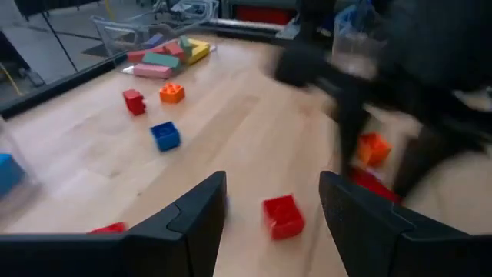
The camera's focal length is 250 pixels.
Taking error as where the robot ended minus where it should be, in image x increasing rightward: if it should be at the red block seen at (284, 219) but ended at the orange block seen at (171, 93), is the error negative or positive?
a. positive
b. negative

b

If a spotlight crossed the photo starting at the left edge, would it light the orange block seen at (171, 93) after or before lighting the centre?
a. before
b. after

a

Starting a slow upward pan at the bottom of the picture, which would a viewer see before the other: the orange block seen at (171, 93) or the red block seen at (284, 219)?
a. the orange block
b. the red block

b

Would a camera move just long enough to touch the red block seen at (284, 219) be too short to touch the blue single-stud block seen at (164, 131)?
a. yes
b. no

a

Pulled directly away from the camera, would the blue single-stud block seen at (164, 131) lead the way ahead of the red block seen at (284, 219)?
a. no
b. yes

b

